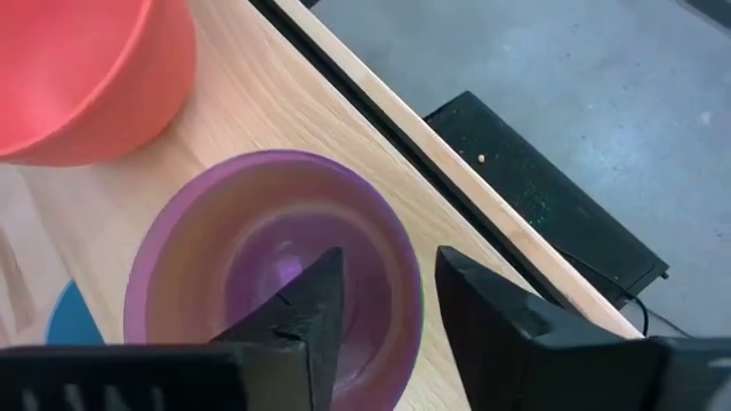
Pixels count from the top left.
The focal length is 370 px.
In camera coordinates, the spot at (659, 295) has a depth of 36.7 inches.
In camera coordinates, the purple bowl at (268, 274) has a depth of 7.0 inches.
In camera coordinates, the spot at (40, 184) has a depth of 10.2 inches.
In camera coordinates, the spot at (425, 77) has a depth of 48.0 inches.
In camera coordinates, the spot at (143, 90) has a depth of 7.1 inches.
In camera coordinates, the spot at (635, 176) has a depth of 39.6 inches.
